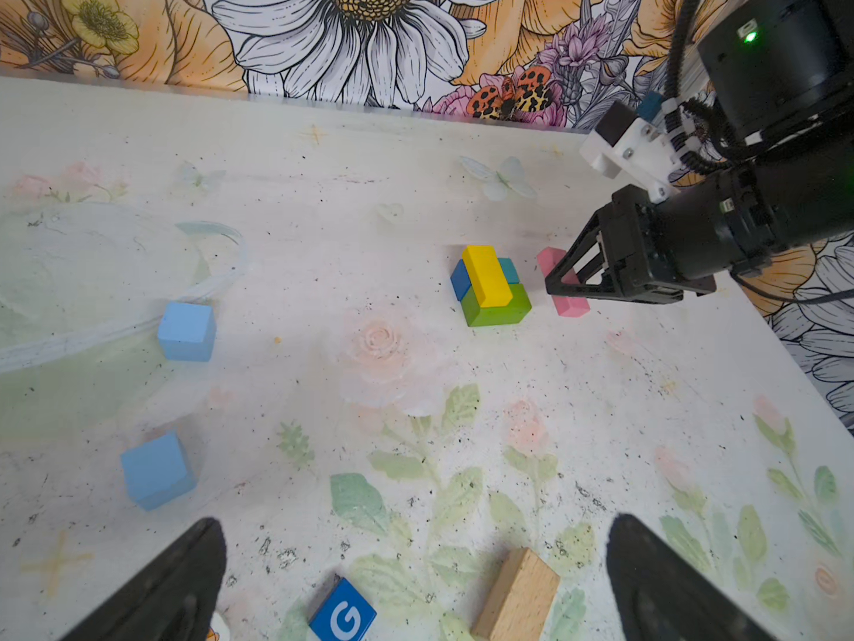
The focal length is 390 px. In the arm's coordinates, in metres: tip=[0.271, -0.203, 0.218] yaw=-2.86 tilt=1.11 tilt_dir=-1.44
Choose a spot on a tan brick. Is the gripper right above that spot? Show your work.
Tan brick: pixel (515, 608)
Spot straight below the gripper: (324, 592)
Gap right in the picture ≈ 0.120 m
Gap up in the picture ≈ -0.010 m
Picture right, in the arm's axes = (cos(yaw), sin(yaw)) = (cos(-2.86), sin(-2.86)) = (-0.961, -0.278)
Picture up, in the arm's axes = (-sin(yaw), cos(yaw)) = (0.278, -0.961)
Move = gap right · picture right + gap up · picture up = 0.120 · (-0.961, -0.278) + (-0.010) · (0.278, -0.961) = (-0.118, -0.024) m
Target = tip + move = (0.271, -0.203) + (-0.118, -0.024) = (0.153, -0.227) m
Distance to move = √((-0.118)² + (-0.024)²) = 0.120 m
Lined up (within 0.02 m)? 0.120 ≥ 0.02, so no
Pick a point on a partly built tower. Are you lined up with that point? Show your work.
Partly built tower: pixel (488, 283)
Spot straight below the gripper: (324, 592)
Gap right in the picture ≈ 0.118 m
Gap up in the picture ≈ 0.227 m
Picture right, in the arm's axes = (cos(yaw), sin(yaw)) = (cos(-2.86), sin(-2.86)) = (-0.961, -0.278)
Picture up, in the arm's axes = (-sin(yaw), cos(yaw)) = (0.278, -0.961)
Move = gap right · picture right + gap up · picture up = 0.118 · (-0.961, -0.278) + 0.227 · (0.278, -0.961) = (-0.050, -0.251) m
Target = tip + move = (0.271, -0.203) + (-0.050, -0.251) = (0.221, -0.454) m
Distance to move = √((-0.050)² + (-0.251)²) = 0.256 m
Lined up (within 0.02 m)? 0.256 ≥ 0.02, so no
